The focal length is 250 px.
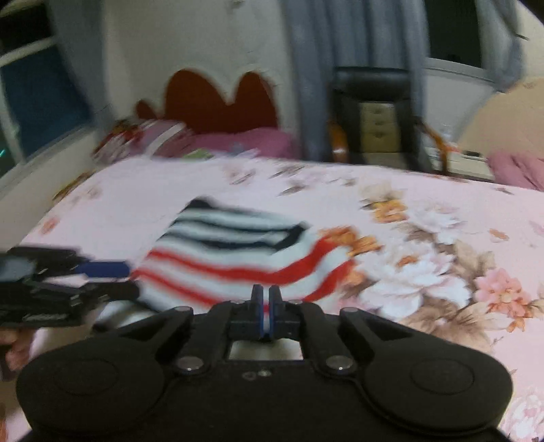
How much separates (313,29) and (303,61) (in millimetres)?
220

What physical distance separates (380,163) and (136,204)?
110.2 centimetres

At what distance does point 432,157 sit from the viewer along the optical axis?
3.852 feet

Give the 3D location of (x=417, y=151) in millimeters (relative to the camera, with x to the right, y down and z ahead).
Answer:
(862, -476, 1210)

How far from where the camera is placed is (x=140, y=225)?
0.401 m

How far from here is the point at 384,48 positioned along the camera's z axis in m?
0.998

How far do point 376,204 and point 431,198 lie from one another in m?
0.105

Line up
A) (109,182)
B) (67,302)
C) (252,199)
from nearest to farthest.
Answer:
(67,302) < (252,199) < (109,182)

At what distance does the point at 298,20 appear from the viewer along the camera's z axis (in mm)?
1043

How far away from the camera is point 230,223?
0.309 meters

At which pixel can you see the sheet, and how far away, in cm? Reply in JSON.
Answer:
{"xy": [425, 255], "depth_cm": 27.0}

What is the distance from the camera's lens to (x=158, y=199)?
1.503ft

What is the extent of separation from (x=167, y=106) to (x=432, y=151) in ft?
6.289

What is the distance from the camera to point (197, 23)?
4.122 ft

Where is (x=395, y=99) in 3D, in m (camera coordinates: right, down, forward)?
(0.679, -0.711, 1.069)

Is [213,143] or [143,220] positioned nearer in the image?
[143,220]

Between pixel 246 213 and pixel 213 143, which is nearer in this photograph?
pixel 246 213

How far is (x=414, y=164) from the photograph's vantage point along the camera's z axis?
1.096 metres
